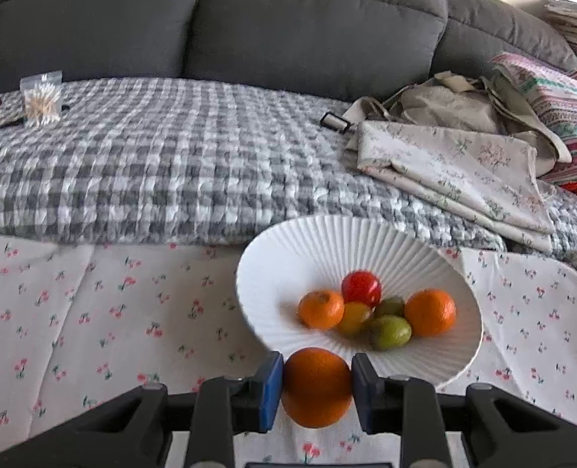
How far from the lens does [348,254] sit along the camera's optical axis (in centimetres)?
37.0

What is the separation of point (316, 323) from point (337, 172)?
0.221 metres

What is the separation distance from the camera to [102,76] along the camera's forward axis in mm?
733

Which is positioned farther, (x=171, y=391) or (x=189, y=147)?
(x=189, y=147)

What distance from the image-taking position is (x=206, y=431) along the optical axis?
7.0 centimetres

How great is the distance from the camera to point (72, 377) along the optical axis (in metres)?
0.236

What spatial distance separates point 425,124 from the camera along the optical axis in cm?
63.3

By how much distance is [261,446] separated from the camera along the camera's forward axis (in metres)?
0.216

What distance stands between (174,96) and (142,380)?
1.810 ft

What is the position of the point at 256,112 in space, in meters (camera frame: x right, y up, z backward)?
(-0.057, 0.209, -0.622)

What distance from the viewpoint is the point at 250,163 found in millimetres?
417

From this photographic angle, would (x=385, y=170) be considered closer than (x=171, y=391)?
No

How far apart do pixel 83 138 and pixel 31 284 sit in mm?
196

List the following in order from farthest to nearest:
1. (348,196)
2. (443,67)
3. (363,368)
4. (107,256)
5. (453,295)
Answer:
(443,67)
(348,196)
(107,256)
(453,295)
(363,368)

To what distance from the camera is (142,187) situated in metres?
0.373

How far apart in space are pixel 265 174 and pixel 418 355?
9.84 inches

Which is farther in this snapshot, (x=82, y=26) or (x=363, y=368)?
(x=82, y=26)

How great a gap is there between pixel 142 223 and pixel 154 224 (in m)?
0.012

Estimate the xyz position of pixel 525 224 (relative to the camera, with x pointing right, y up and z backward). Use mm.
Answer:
(323, 20, -441)

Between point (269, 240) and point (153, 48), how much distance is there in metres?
0.661

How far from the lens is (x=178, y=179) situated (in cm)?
38.5

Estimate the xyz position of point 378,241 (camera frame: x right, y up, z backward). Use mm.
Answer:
(92, -7, -378)

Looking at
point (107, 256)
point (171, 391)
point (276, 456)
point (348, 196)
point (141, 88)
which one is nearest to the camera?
point (276, 456)
